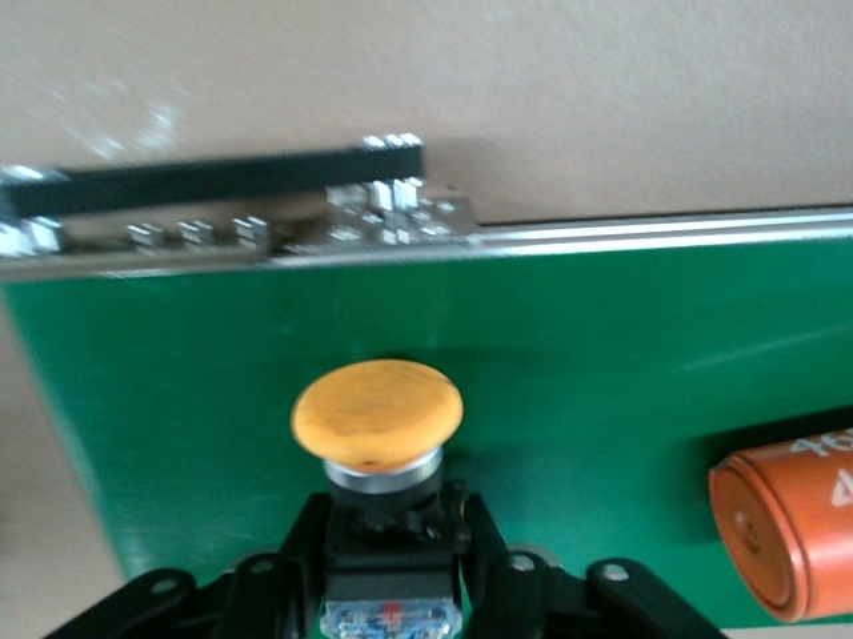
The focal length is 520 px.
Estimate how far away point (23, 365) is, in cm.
22.4
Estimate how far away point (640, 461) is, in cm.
15.5
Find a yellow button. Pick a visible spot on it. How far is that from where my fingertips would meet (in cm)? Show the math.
Where the fingertips would meet: pixel (398, 520), depth ≈ 16.4 cm
Yellow button: pixel (371, 416), depth ≈ 12.0 cm
Forward = object depth − fingertip depth = 12.0 − 16.4 = -4.4 cm
Right of the fingertips ≈ -0.3 cm
Down from the fingertips ≈ -4.1 cm
Distance = √(forward² + right² + down²) = √((-4.4)² + (-0.3)² + (-4.1)²) = 6.0 cm
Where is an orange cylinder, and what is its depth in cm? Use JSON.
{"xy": [780, 495], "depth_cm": 13.5}
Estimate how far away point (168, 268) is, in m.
0.134
